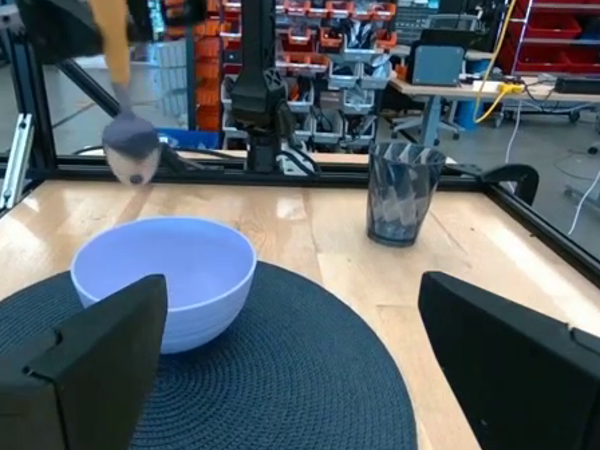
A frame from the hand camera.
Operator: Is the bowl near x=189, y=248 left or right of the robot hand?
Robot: left
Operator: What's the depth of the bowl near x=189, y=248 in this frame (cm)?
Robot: 42.3 cm
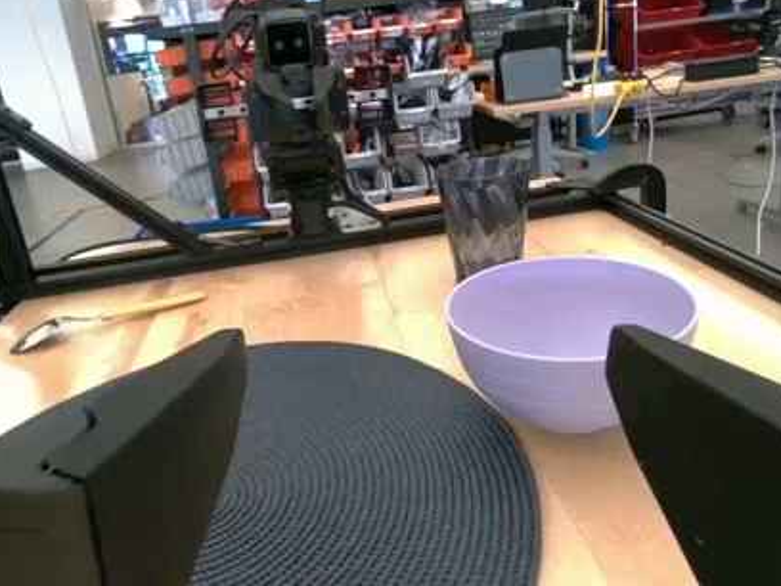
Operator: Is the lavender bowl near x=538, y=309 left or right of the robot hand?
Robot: right
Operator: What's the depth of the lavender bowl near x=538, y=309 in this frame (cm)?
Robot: 44.6 cm
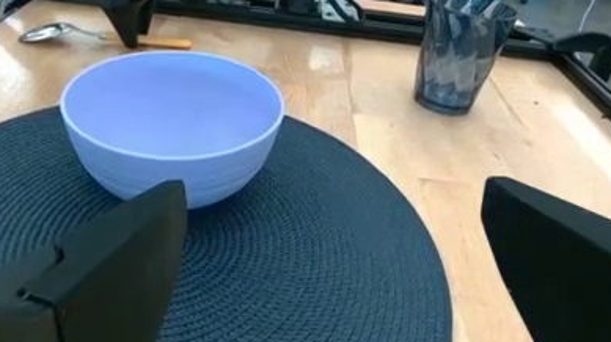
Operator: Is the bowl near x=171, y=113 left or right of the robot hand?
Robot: left
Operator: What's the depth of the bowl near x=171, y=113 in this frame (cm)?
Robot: 41.2 cm
